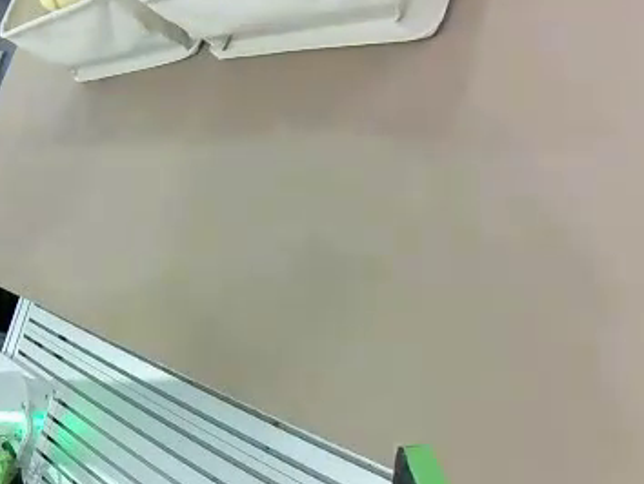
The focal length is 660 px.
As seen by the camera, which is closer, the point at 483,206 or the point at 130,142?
the point at 483,206

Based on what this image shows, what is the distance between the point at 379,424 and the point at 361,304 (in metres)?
0.089

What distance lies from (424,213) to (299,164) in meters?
0.137

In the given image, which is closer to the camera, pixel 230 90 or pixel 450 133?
pixel 450 133

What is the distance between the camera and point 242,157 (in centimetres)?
60.8

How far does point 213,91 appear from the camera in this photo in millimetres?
669

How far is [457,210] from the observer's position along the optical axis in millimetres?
456

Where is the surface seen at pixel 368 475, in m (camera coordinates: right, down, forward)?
(0.048, 0.217, 0.591)

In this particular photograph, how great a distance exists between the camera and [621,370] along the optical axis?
1.166ft

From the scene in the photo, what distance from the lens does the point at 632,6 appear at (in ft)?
1.368

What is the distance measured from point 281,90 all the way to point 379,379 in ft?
0.963

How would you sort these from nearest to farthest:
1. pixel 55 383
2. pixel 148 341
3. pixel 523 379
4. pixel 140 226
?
pixel 523 379 → pixel 148 341 → pixel 140 226 → pixel 55 383

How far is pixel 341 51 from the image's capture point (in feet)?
1.880

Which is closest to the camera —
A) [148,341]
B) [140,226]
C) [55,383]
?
[148,341]

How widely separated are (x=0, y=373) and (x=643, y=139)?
0.954 metres

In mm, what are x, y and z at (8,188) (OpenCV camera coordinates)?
(-468, -88, 913)

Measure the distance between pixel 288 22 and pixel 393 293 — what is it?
0.826 ft

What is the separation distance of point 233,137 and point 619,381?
0.415 m

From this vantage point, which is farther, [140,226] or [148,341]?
[140,226]

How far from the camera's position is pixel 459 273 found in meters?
0.440

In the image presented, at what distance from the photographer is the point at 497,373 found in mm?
401

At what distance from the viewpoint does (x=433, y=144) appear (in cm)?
48.5

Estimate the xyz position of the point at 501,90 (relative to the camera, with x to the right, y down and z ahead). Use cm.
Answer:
(13.3, -11.1, 46.5)
